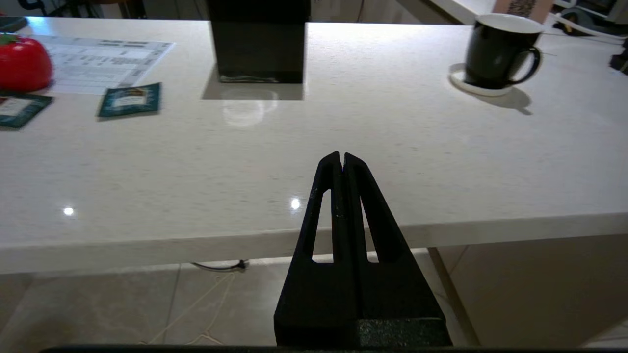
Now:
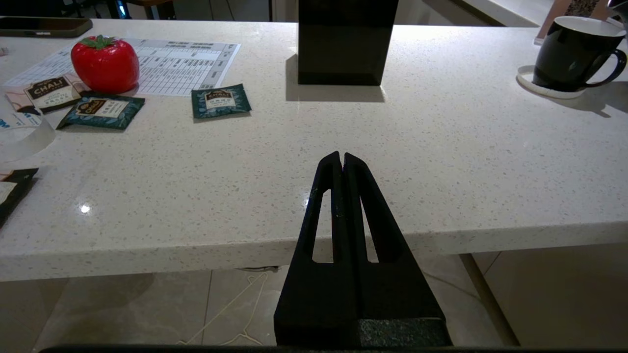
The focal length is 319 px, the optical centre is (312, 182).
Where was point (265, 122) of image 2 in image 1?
[170, 121]
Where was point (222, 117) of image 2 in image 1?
[128, 116]
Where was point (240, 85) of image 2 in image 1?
[158, 84]
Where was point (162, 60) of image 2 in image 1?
[89, 58]
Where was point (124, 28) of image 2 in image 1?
[60, 26]
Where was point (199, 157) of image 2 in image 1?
[90, 156]
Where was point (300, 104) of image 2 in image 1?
[214, 102]
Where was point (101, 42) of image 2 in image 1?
[4, 39]
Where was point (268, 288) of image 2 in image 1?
[234, 288]
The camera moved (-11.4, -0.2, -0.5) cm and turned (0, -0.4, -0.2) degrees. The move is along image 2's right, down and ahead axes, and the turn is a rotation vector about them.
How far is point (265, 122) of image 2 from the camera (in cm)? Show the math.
In image 1: (170, 121)
Lens distortion: small
With the camera's turn undone = (170, 121) rotated by (0, 0.4, 0.2) degrees = (173, 121)
Disparity in x = 173 - 265 = -92 px
Pixels from centre = 173 - 312 = -139 px
Depth = (focal length · move right - pixels from centre · move ahead) / disparity = (319 · (-11.4) - (-139) · (-0.5)) / (-92) = (-3636.6 - 69.5) / (-92) = -3706.1 / (-92) = 40.3 cm
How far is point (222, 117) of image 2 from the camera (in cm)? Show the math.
In image 1: (128, 116)
Lens distortion: small
With the camera's turn undone = (128, 116) rotated by (0, 0.4, 0.2) degrees = (131, 116)
Disparity in x = 131 - 222 = -91 px
Pixels from centre = 131 - 312 = -181 px
Depth = (focal length · move right - pixels from centre · move ahead) / disparity = (319 · (-11.4) - (-181) · (-0.5)) / (-91) = (-3636.6 - 90.5) / (-91) = -3727.1 / (-91) = 41.0 cm
